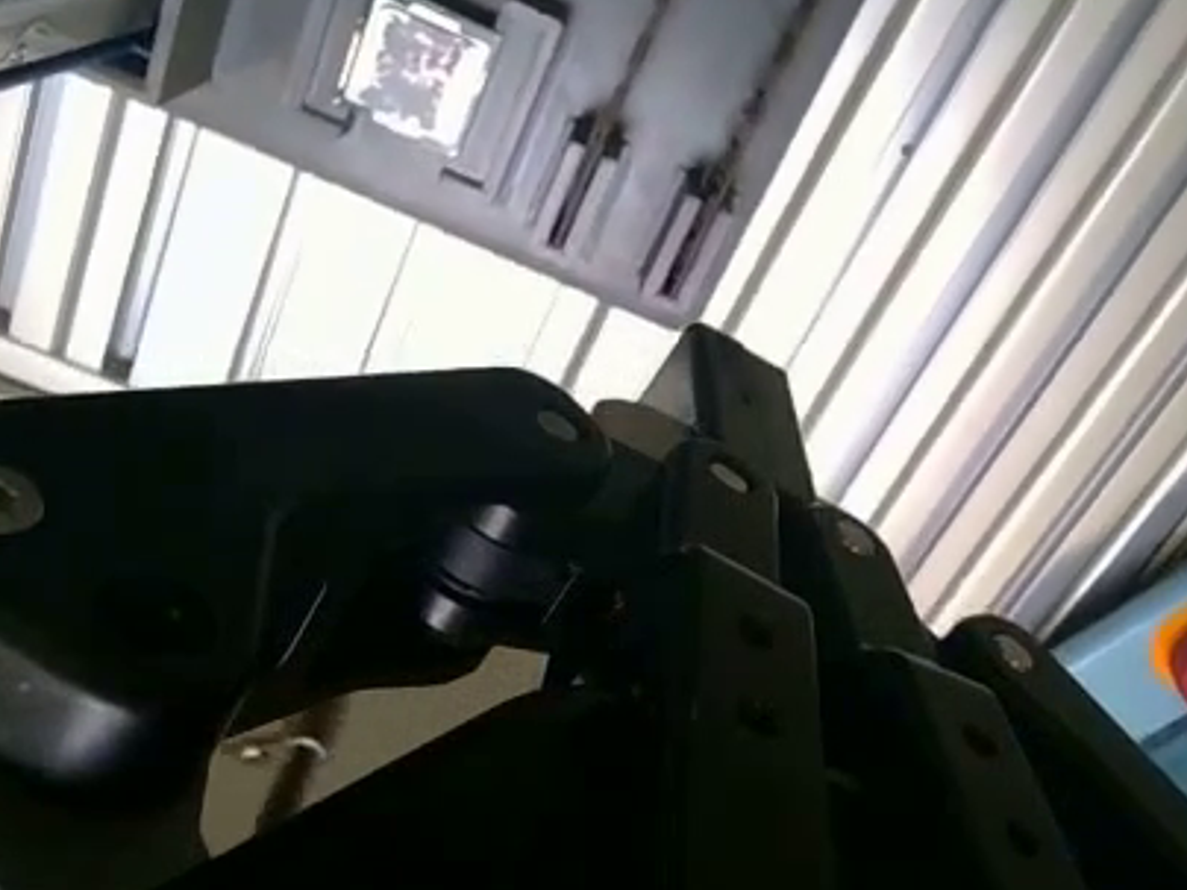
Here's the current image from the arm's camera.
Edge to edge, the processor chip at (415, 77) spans 0.036 meters.
